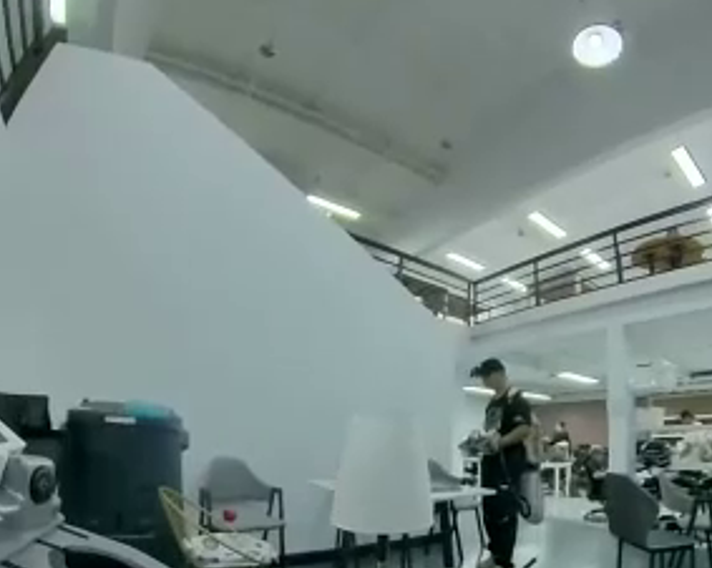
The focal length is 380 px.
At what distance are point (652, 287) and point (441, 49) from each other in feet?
12.861

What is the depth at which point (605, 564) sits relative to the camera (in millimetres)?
1958

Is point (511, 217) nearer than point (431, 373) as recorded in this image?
No

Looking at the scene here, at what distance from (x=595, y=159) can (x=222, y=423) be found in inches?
211.44

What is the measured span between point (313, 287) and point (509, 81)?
163.17 inches

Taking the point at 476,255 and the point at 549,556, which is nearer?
the point at 549,556

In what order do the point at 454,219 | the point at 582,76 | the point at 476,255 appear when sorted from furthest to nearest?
the point at 476,255
the point at 454,219
the point at 582,76

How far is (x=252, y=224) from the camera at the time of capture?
290.2 cm

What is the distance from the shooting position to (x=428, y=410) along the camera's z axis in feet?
10.689

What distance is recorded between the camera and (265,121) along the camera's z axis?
6334 millimetres

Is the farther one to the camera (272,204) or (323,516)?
(272,204)

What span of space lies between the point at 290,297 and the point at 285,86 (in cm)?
428.2

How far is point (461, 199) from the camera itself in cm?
661.5

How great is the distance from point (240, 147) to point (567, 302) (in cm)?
379.4

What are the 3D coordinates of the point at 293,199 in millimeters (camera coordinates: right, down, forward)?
(-502, -673, 3167)

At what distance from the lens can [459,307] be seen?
20.357 feet

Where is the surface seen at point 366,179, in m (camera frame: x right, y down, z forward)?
(0.158, -1.942, 7.310)

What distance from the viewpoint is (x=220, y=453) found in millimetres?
2247

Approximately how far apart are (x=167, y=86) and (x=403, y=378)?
2998 mm

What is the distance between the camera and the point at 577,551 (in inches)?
92.12

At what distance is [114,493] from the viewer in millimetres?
1373

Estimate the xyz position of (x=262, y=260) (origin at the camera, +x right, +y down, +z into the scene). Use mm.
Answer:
(-672, -181, 2861)

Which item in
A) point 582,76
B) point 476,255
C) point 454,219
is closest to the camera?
point 582,76
